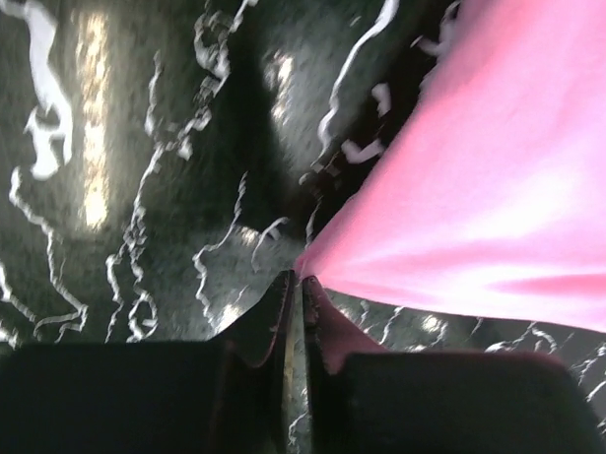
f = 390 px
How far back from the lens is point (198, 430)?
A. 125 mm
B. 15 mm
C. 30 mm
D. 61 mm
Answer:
C
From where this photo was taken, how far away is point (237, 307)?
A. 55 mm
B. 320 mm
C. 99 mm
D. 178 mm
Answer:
D
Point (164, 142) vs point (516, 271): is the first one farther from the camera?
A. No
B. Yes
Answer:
A
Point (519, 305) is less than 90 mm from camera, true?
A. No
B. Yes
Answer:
A
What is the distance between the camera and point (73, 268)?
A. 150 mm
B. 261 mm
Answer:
A
